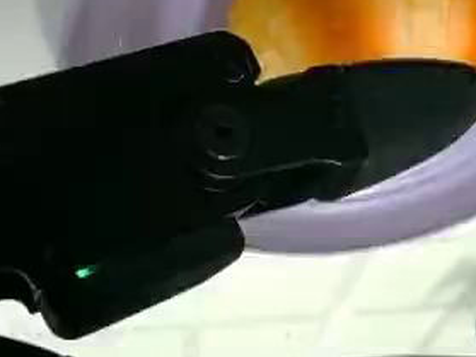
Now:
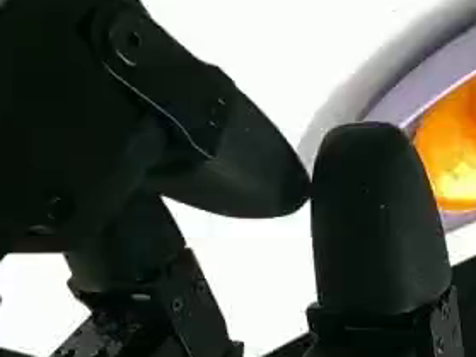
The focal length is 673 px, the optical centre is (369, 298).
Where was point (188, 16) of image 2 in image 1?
out of view
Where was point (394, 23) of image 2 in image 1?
out of view
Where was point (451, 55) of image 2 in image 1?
out of view
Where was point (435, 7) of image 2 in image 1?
out of view
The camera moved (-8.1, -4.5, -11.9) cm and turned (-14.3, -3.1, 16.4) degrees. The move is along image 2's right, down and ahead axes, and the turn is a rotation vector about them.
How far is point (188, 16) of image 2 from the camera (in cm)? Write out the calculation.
Match in image 1: out of view, so can't triangulate
Depth ≈ 18.5 cm
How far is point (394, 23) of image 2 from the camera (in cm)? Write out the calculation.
Match in image 1: out of view, so can't triangulate
Depth ≈ 23.2 cm
